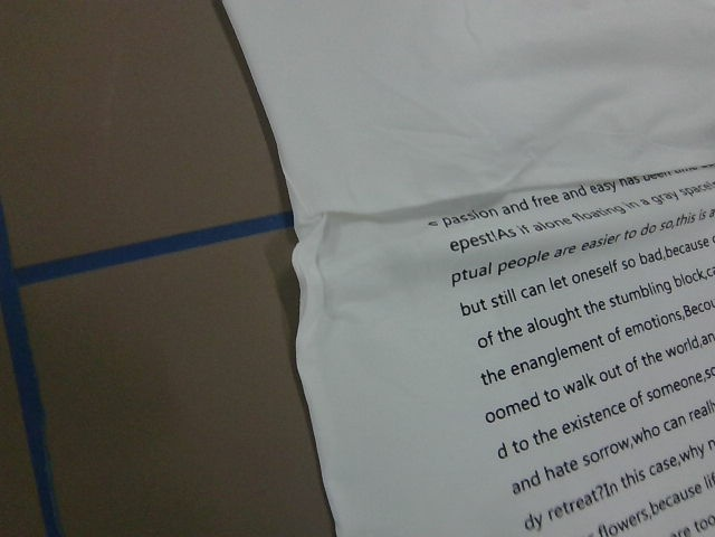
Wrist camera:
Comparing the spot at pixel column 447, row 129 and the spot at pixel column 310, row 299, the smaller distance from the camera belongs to the spot at pixel column 310, row 299.
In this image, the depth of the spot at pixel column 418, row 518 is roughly 29.3 centimeters.
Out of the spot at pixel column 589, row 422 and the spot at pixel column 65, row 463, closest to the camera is the spot at pixel column 65, row 463.
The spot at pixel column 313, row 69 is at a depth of 33.8 centimeters.
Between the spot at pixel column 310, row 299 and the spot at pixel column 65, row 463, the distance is 14.8 centimeters.
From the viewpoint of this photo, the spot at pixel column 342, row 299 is 30.6 centimeters away.
